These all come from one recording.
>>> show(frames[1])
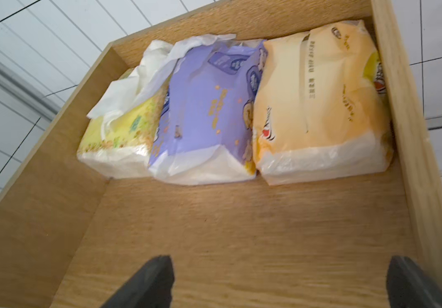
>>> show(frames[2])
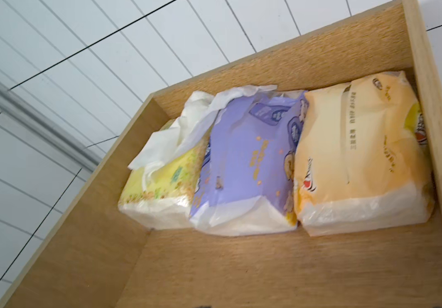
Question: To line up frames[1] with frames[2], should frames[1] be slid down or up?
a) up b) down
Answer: b) down

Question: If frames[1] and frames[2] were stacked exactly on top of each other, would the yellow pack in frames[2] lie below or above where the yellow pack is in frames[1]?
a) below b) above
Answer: a) below

